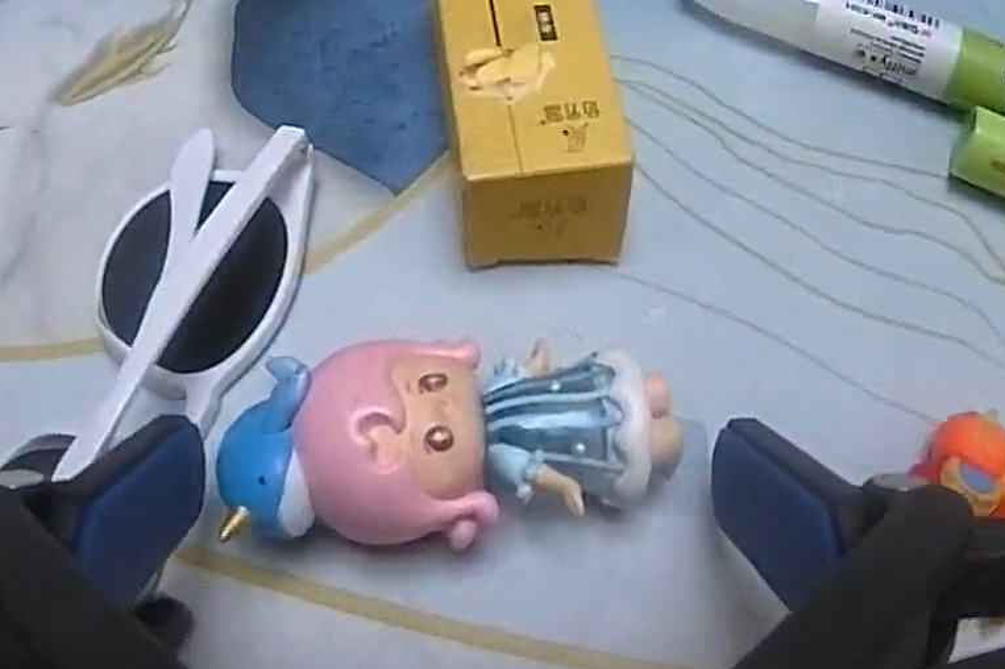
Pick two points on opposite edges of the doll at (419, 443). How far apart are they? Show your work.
Actual size: about 7.5 cm
Edges: (223, 436), (680, 453)
Size in pixels = sqrt((680 - 223)^2 + (453 - 436)^2) = 457 px
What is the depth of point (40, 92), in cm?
22.6
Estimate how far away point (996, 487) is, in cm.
15.1
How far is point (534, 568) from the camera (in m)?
0.164
